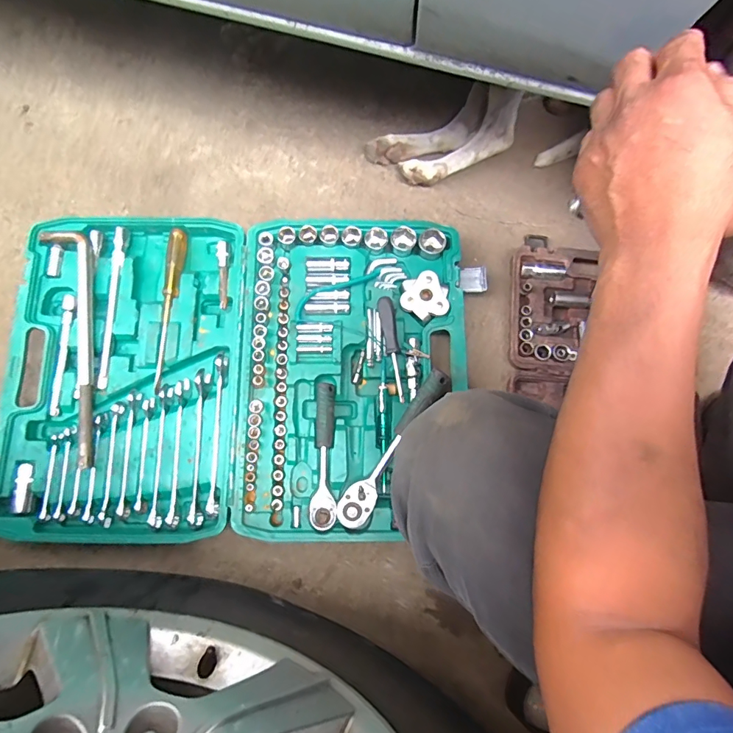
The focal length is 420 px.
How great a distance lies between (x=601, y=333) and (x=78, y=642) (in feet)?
1.644

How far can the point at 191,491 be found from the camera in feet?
1.933

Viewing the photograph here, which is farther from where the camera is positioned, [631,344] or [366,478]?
[366,478]

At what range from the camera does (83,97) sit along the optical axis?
0.733 m

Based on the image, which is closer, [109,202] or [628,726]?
[628,726]

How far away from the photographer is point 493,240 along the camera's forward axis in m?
0.693

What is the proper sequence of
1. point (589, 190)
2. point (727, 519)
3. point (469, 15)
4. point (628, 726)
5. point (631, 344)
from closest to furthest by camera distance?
point (628, 726) → point (631, 344) → point (589, 190) → point (727, 519) → point (469, 15)

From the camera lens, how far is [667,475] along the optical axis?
0.727 feet

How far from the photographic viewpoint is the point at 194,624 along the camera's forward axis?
47.2cm

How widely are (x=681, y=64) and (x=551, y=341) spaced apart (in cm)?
43.3

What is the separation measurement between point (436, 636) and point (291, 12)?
0.775m

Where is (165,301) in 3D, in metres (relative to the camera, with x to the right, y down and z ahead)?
(-0.297, -0.097, 0.626)

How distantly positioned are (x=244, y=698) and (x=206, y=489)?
27.2 centimetres

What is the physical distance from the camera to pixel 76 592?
0.454 m

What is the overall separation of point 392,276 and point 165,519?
467 millimetres

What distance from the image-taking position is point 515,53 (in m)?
0.413

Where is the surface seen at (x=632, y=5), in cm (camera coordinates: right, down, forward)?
(20.9, -28.4, 33.2)

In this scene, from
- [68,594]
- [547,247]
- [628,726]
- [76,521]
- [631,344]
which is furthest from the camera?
[547,247]

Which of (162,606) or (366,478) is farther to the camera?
(366,478)

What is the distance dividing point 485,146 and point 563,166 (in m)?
0.149

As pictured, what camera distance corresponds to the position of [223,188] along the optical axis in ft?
2.295

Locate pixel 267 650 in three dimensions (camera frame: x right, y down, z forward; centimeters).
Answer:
(-10.9, 31.1, 46.4)

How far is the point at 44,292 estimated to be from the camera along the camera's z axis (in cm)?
63.0
